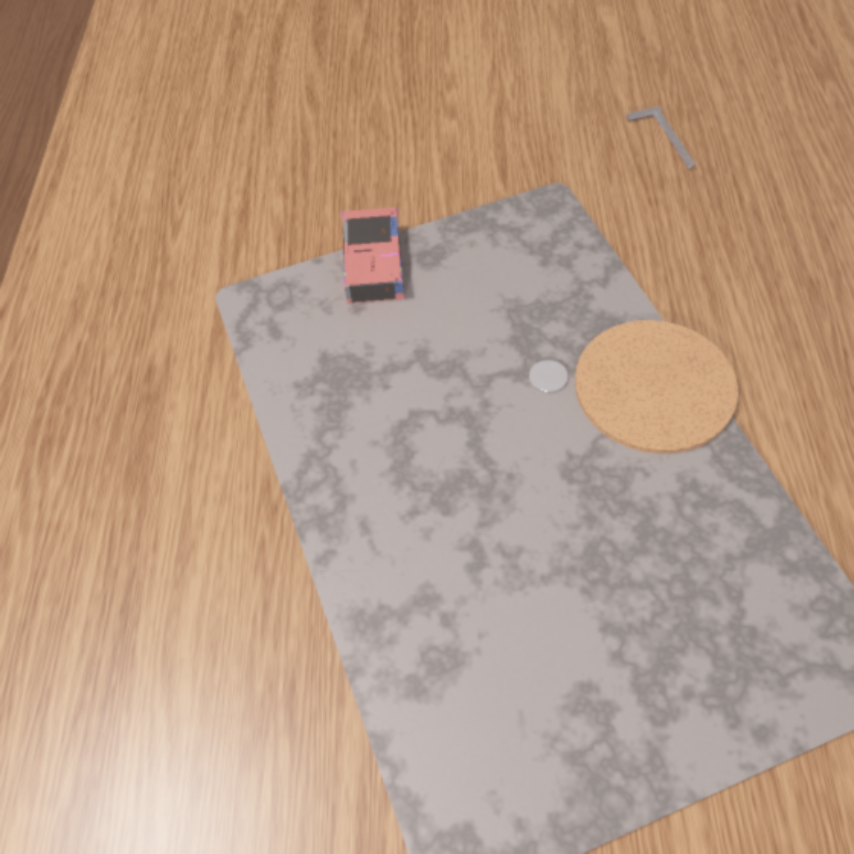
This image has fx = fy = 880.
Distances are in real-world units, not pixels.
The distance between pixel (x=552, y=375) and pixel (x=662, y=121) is 9.2 inches.
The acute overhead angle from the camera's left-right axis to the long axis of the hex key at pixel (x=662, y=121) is 75 degrees.
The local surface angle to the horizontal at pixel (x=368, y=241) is 0 degrees.
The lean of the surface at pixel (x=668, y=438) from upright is 90 degrees.
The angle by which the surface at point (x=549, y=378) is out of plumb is 90 degrees.
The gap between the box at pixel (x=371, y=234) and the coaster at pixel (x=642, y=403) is 4.4 inches.
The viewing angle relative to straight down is 33 degrees.
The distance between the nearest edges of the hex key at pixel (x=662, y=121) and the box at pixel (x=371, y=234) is 7.3 inches.
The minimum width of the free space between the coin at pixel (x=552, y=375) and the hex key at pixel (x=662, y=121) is 7.4 inches.
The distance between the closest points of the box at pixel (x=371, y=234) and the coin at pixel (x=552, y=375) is 3.6 inches.
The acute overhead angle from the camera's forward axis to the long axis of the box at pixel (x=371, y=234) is 0 degrees.
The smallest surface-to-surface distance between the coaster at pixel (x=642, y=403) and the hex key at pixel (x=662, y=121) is 5.4 inches.
